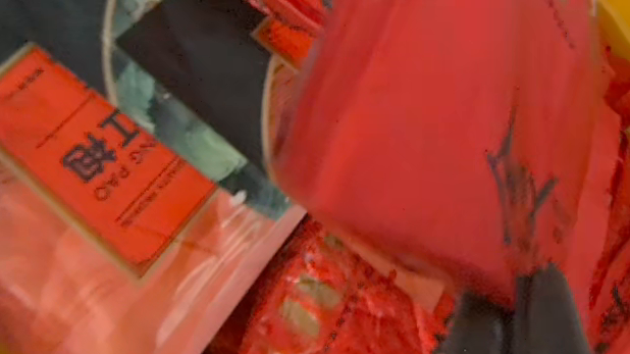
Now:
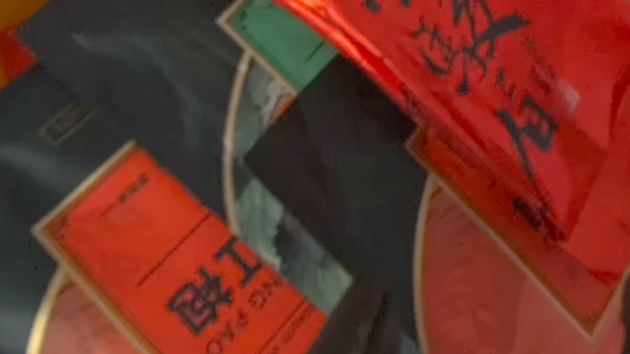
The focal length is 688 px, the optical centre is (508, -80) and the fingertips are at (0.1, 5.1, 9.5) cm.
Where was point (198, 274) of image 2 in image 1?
[86, 139]
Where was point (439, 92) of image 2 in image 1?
out of view
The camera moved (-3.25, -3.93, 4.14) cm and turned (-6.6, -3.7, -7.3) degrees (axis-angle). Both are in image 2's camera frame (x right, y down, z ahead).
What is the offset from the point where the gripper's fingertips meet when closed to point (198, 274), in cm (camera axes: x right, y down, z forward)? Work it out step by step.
Same point in image 1: (86, 139)
Lens distortion: small
Corrected for the turn = (86, 139) rotated by (6.6, 3.7, 7.3) degrees = (136, 0)
Shift in y = 0 - 274 = -274 px
Pixels from centre = 0 - (-80) = 80 px
Depth = (focal length * move down - pixels from centre * move ahead) / shift = (688 * (-3.93) - 80 * 4.14) / (-274) = (-2703.84 - 331.2) / (-274) = -3035.04 / (-274) = 11.1 cm
Right of the camera: about -5.0 cm
Down from the camera: about 5.3 cm
From the fingertips = (right, down, depth) - fingertips = (-5.0, 5.3, 11.1) - (0.1, 5.1, 9.5) = (-5.1, 0.2, 1.6) cm
Between the fingers? no
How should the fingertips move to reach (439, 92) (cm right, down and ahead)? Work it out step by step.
Same point in image 1: out of view, so can't triangulate
Estimated depth: about 11.1 cm
Right of the camera: about -1.1 cm
Down from the camera: about 2.6 cm
From the fingertips = (right, down, depth) - fingertips = (-1.1, 2.6, 11.1) - (0.1, 5.1, 9.5) = (-1.2, -2.5, 1.6) cm
Between the fingers? no
